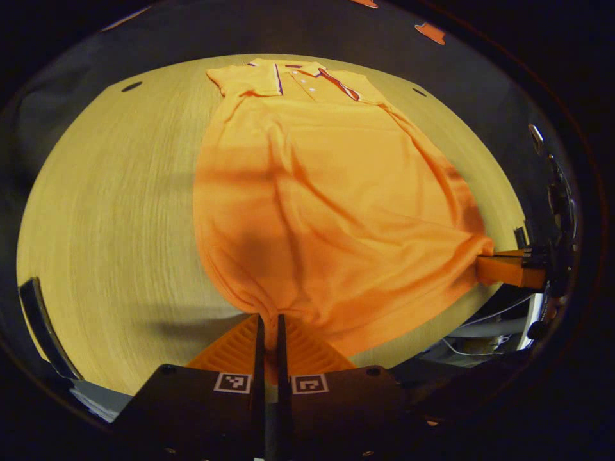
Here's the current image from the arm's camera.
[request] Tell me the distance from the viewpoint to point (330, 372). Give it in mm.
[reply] Approximately 69 mm
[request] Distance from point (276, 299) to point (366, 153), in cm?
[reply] Approximately 20.4 cm
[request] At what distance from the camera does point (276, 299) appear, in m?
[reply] Approximately 0.144 m
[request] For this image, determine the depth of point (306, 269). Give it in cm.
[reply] Approximately 15.6 cm
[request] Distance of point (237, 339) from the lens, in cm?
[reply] Approximately 10.1 cm
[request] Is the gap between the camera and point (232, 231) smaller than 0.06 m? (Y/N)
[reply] N
